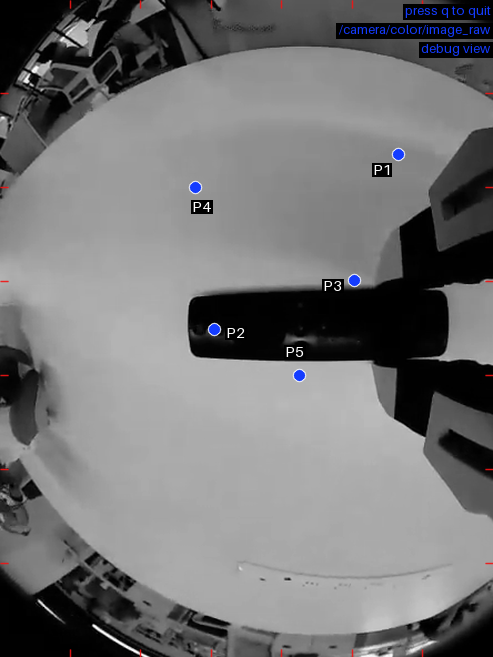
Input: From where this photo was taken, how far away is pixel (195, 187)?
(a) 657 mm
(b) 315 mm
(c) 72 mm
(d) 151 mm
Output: (d) 151 mm
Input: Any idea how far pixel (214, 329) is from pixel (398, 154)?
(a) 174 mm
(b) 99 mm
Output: (a) 174 mm
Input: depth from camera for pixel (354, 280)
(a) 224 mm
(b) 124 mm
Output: (b) 124 mm
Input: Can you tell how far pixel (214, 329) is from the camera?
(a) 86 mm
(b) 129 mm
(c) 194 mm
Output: (b) 129 mm
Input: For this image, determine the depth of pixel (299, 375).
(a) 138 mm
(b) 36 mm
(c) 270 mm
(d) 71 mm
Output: (a) 138 mm
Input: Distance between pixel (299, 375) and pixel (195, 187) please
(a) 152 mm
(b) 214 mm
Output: (a) 152 mm
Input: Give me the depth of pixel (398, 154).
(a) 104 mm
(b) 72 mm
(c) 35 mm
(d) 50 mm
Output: (a) 104 mm
